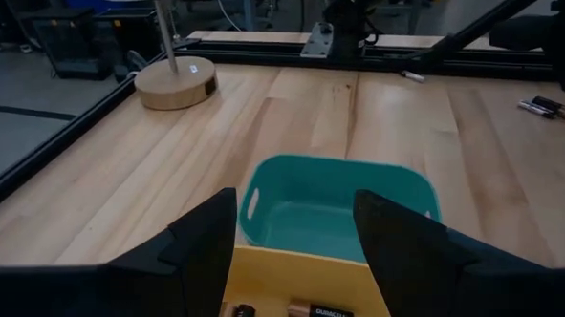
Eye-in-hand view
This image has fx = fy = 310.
Query: So is the teal tray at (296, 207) left of the fingers, or right of them?
(a) left (b) right
Result: b
Query: Find the depth of the teal tray.
(a) 11.4 cm (b) 19.1 cm (c) 32.1 cm
Result: c
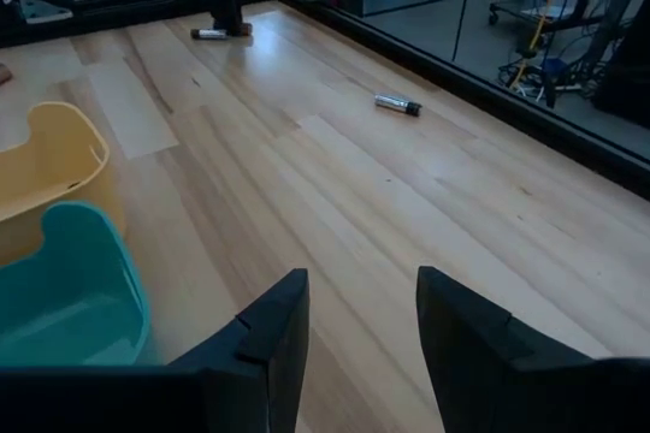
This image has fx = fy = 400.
Query: So is the teal tray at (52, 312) left of the fingers, or right of them?
(a) left (b) right
Result: a
Query: Find the depth of the teal tray.
(a) 33.6 cm (b) 19.6 cm
Result: b
